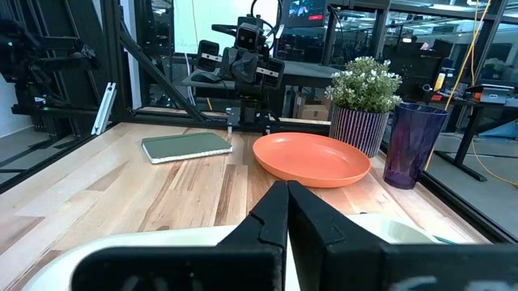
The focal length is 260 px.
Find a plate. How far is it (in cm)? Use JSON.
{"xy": [306, 158], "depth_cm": 62.3}
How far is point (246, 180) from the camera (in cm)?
49.3
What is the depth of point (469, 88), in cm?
264.9
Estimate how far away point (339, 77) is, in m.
0.643
